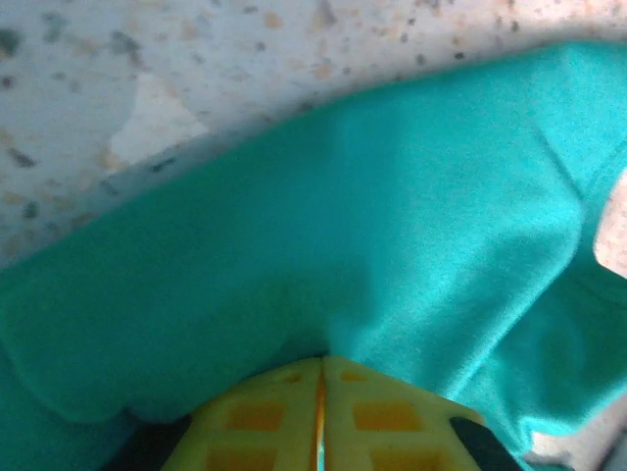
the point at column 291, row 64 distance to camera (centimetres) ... 6.2
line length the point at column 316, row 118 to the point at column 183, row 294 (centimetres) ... 3.6
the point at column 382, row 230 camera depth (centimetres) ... 8.1
